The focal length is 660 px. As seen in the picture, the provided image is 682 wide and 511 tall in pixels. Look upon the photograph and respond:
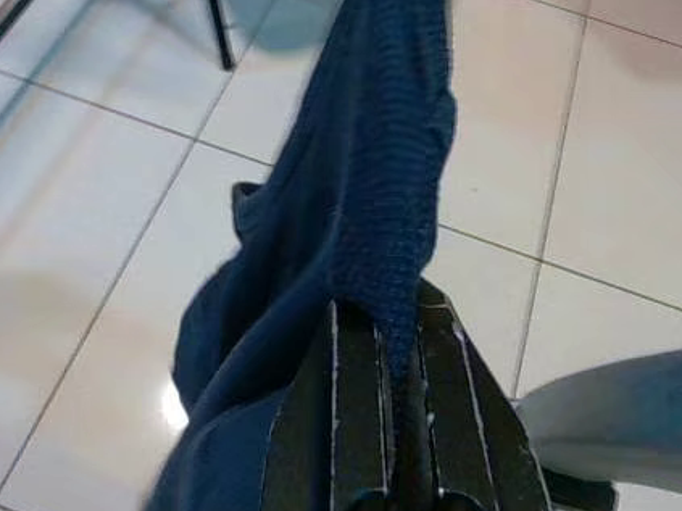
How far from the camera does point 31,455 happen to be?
78.4 centimetres

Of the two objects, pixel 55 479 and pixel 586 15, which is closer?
pixel 55 479

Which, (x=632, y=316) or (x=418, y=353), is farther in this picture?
(x=632, y=316)

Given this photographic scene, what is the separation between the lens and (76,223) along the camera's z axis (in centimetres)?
92.0

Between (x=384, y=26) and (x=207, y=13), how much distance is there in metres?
1.143

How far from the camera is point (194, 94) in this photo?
3.447 ft

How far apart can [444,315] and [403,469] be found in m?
0.020

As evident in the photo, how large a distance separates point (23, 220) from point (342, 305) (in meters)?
0.938

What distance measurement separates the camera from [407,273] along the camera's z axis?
0.279 ft

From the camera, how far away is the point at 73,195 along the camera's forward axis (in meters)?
0.939

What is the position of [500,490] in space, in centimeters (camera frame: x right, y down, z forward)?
(1.7, 2.5, 7.1)

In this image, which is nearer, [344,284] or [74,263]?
[344,284]

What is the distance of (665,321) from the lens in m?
0.994

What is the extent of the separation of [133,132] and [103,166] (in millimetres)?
73

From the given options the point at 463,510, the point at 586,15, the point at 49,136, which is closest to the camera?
the point at 463,510

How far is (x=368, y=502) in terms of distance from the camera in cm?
6.7

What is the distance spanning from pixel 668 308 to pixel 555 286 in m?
0.179

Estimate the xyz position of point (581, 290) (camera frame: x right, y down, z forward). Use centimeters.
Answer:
(36.2, 5.2, 100.1)

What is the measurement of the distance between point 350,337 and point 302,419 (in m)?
0.012

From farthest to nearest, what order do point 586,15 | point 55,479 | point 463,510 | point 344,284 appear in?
point 586,15 → point 55,479 → point 344,284 → point 463,510

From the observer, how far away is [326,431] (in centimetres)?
7.4

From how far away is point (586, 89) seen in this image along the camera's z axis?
47.25 inches

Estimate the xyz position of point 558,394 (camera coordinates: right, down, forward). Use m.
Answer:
(0.167, 0.106, 0.515)
